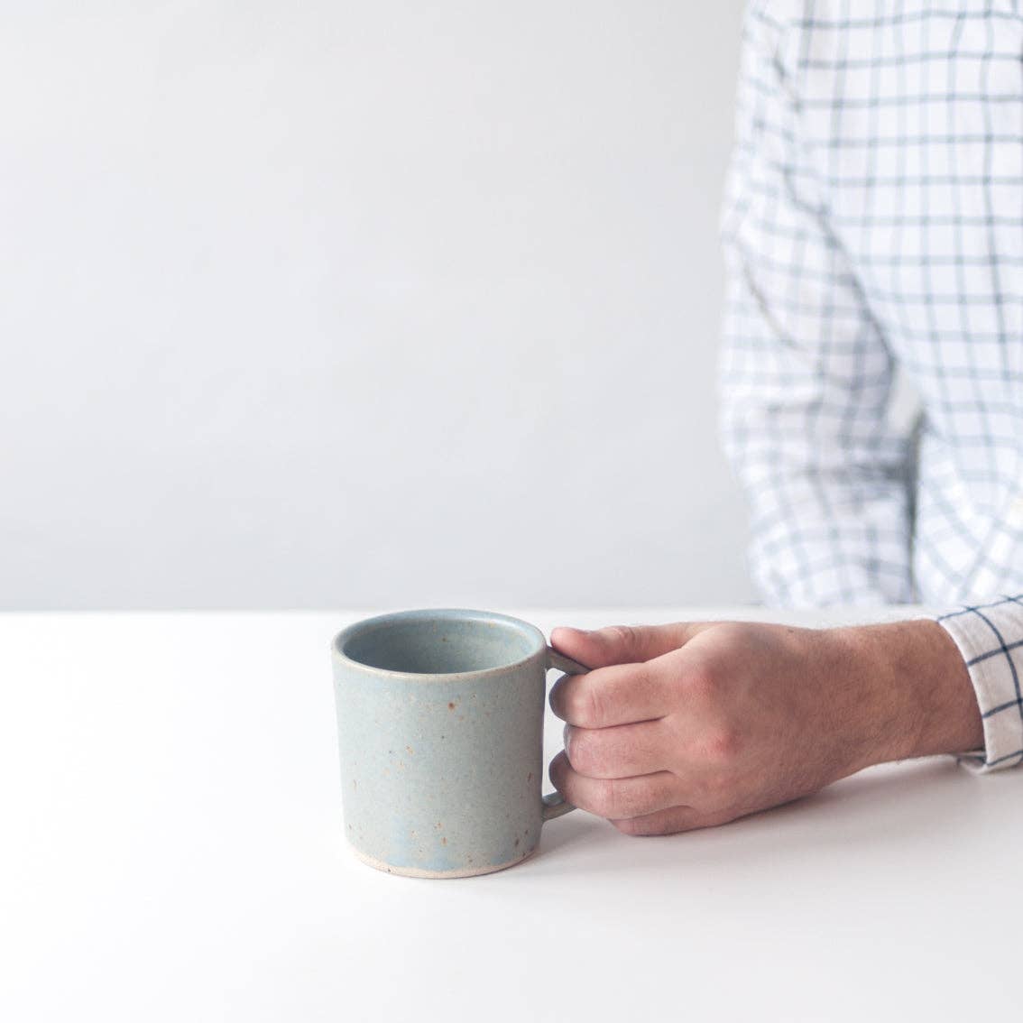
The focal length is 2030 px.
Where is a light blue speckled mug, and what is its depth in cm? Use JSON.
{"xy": [444, 741], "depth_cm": 77.0}
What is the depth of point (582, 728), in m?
0.817
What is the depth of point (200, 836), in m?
0.827
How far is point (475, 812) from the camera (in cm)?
78.4
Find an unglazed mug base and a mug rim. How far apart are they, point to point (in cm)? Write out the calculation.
Unglazed mug base: pixel (436, 872), depth ≈ 79.1 cm
Mug rim: pixel (430, 616), depth ≈ 84.2 cm
Difference in the image plane ≈ 9.8 cm
Depth difference = 84.2 − 79.1 = 5.1 cm
Straight-line distance = √(difference in the image plane² + depth difference²) = √(9.8² + 5.1²) = 11.0 cm
